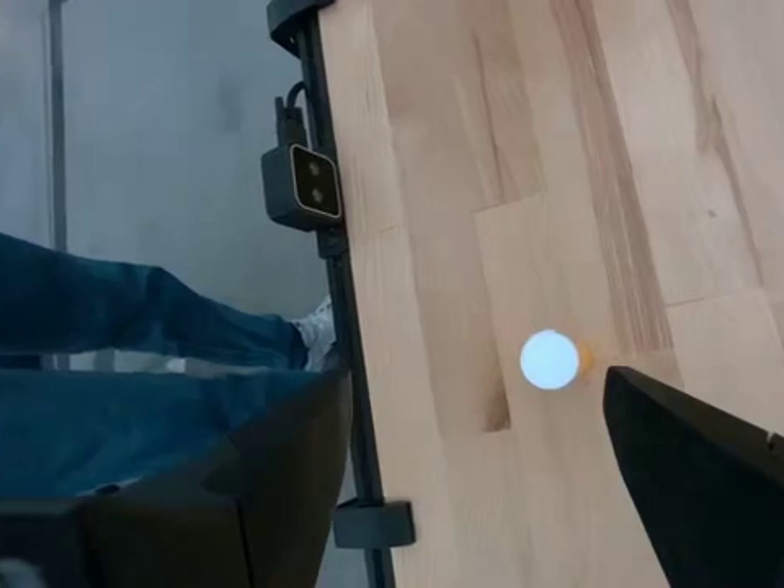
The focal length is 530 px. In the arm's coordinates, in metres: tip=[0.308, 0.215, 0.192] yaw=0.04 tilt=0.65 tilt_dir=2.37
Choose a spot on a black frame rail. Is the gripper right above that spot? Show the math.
Black frame rail: at (329, 260)
Going straight down, the gripper lands at: (614, 362)
Offset right in the picture ≈ -0.187 m
Offset up in the picture ≈ 0.069 m
Picture right, in the arm's axes = (cos(yaw), sin(yaw)) = (cos(0.04), sin(0.04)) = (0.999, 0.040)
Picture up, in the arm's axes = (-sin(yaw), cos(yaw)) = (-0.040, 0.999)
Move = offset right × picture right + offset up × picture up = -0.187 × (0.999, 0.040) + 0.069 × (-0.040, 0.999) = (-0.190, 0.061) m
Goal = tip + move = (0.308, 0.215) + (-0.190, 0.061) = (0.118, 0.276) m
Length of the move = √((-0.190)² + 0.061²) = 0.200 m
Lined up (within 0.02 m)? 0.200 ≥ 0.02, so no
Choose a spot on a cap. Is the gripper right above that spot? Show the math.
Cap: at (549, 360)
Going straight down, the gripper lands at: (614, 362)
Offset right in the picture ≈ -0.019 m
Offset up in the picture ≈ 0.003 m
Picture right, in the arm's axes = (cos(yaw), sin(yaw)) = (cos(0.04), sin(0.04)) = (0.999, 0.040)
Picture up, in the arm's axes = (-sin(yaw), cos(yaw)) = (-0.040, 0.999)
Move = offset right × picture right + offset up × picture up = -0.019 × (0.999, 0.040) + 0.003 × (-0.040, 0.999) = (-0.019, 0.002) m
Goal = tip + move = (0.308, 0.215) + (-0.019, 0.002) = (0.289, 0.217) m
Length of the move = √((-0.019)² + 0.002²) = 0.019 m
Lined up (within 0.02 m)? 0.019 < 0.02, so yes
